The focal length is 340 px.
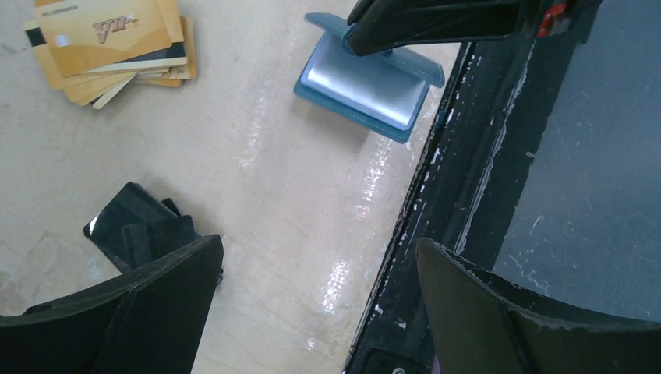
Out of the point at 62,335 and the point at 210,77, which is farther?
the point at 210,77

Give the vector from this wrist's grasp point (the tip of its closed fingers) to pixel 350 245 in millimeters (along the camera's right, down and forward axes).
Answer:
(22, 31, 187)

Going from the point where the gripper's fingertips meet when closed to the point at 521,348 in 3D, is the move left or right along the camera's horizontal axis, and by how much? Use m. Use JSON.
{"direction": "right", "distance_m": 0.045}

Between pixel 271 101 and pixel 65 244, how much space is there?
0.711 feet

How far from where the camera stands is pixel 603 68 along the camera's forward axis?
38.6 centimetres

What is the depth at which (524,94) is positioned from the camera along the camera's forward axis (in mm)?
365

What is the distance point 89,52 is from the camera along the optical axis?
0.852 ft

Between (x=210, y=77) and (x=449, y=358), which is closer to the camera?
(x=449, y=358)

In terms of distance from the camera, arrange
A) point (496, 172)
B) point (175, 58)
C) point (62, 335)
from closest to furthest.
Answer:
point (62, 335), point (175, 58), point (496, 172)

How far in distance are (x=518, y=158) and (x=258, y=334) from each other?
12.87 inches

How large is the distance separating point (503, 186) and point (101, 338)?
14.66 inches

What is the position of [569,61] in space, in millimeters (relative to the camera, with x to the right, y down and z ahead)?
(265, -146, 376)

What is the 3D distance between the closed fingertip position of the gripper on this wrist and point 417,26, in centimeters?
11.7

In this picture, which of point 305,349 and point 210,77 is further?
point 305,349

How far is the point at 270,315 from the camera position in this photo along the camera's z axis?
0.320 metres

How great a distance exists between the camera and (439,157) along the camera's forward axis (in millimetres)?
350

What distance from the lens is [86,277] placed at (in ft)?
0.938

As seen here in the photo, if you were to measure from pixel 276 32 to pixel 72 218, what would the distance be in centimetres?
24.4

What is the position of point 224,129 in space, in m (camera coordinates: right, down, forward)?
(-0.102, -0.055, 0.308)

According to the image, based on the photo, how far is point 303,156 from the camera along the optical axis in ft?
1.063

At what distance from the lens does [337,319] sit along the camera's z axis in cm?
33.4

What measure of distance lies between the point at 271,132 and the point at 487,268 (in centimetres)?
26.7

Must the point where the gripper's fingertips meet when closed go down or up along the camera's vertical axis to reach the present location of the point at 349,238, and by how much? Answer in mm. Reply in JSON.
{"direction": "down", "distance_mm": 24}

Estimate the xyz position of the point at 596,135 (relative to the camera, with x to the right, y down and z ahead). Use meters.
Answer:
(0.303, -0.063, 0.385)

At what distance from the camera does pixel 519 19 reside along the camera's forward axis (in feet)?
0.488

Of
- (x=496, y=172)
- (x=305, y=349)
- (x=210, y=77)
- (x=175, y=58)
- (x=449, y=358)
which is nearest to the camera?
(x=449, y=358)

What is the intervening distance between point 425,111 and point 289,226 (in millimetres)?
183
